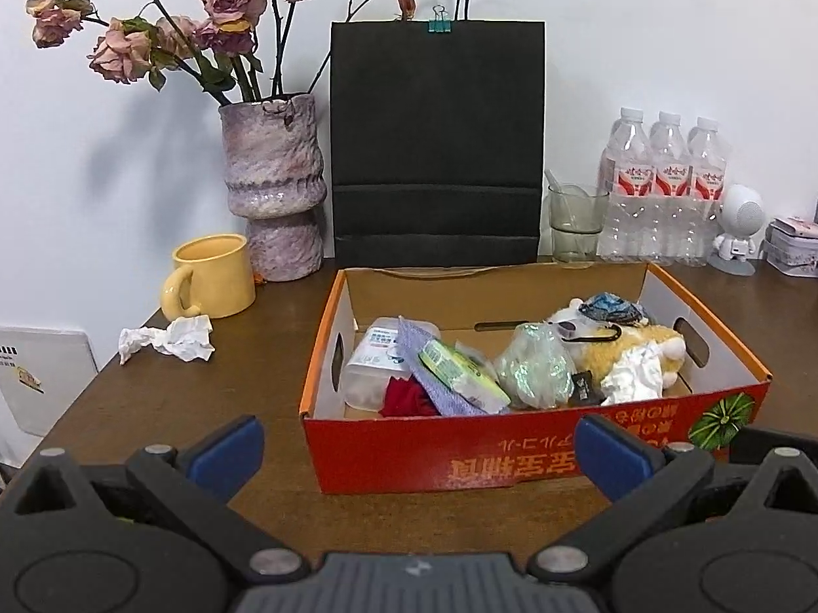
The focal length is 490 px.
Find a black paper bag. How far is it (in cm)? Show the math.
Position in the image: (436, 141)
Opposite edges: (331, 143), (543, 143)
Size in pixels = 543 − 331 = 212 px
Real size ≈ 25.3 cm
Distance from the camera = focal length × real size / size in pixels = 490 × 25.3 / 212 = 58.5 cm
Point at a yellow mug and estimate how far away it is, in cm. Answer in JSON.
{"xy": [210, 279], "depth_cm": 52.9}
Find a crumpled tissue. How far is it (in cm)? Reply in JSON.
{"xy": [636, 378], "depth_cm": 34.1}
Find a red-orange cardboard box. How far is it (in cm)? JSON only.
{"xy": [328, 337], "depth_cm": 37.8}
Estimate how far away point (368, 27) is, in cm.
51.1
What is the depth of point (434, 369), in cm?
35.4
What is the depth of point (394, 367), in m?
0.377
